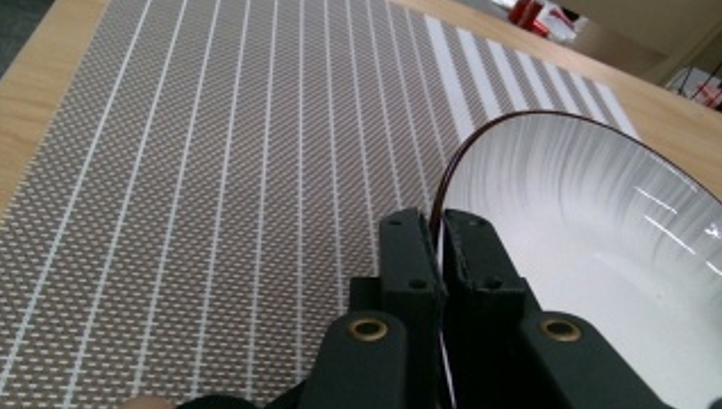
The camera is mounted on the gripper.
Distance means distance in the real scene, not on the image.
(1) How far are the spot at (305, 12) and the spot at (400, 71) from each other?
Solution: 55 millimetres
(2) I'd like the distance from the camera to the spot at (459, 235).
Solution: 93 millimetres
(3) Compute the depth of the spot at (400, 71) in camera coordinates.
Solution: 248 millimetres
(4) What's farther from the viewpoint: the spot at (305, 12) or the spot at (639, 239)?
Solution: The spot at (305, 12)
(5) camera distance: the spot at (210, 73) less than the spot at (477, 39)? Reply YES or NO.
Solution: YES
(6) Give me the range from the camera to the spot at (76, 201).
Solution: 139 millimetres
